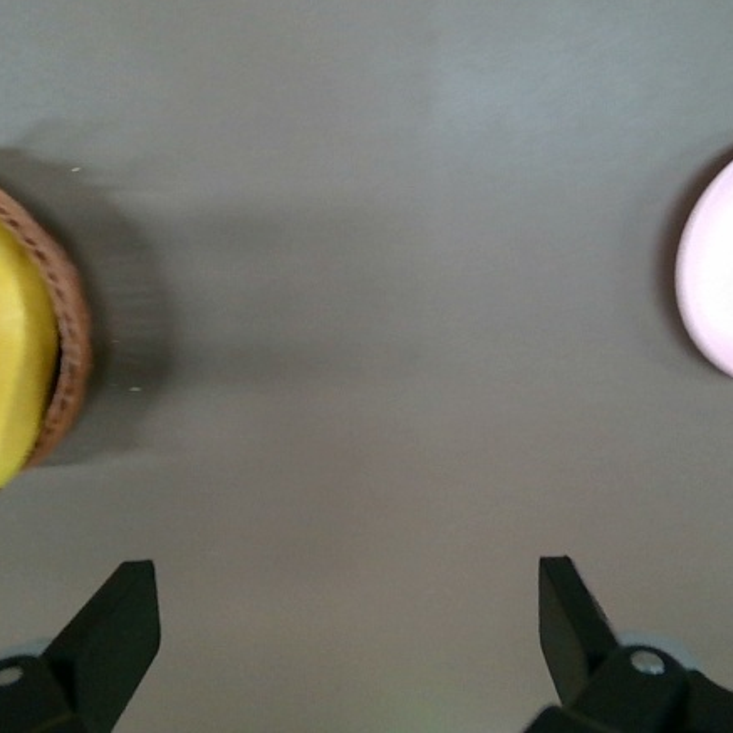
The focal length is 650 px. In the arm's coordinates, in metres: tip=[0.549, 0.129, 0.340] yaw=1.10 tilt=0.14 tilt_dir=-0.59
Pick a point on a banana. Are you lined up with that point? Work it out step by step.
Banana: pixel (12, 396)
Going straight down, the gripper lands at: (380, 296)
Offset right in the image ≈ -0.246 m
Offset up in the image ≈ -0.050 m
Image right, in the arm's axes = (cos(yaw), sin(yaw)) = (cos(1.10), sin(1.10)) = (0.454, 0.891)
Image up, in the arm's axes = (-sin(yaw), cos(yaw)) = (-0.891, 0.454)
Move = offset right × image right + offset up × image up = -0.246 × (0.454, 0.891) + (-0.050) × (-0.891, 0.454) = (-0.067, -0.242) m
Target = tip + move = (0.549, 0.129) + (-0.067, -0.242) = (0.482, -0.113) m
Length of the move = √((-0.067)² + (-0.242)²) = 0.251 m
Lined up (within 0.02 m)? 0.251 ≥ 0.02, so no
